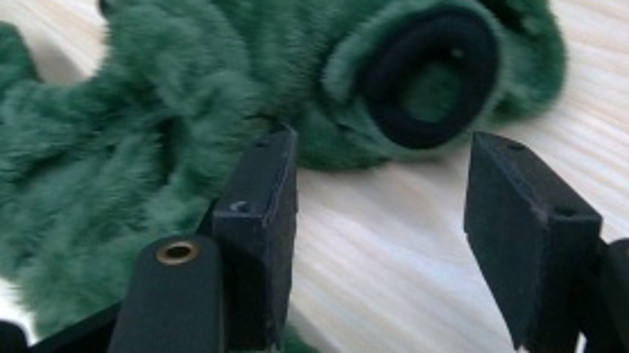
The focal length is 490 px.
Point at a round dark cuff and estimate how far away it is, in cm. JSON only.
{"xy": [433, 75], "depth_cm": 16.3}
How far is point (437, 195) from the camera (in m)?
0.181
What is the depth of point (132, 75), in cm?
16.8
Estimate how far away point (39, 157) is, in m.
0.172
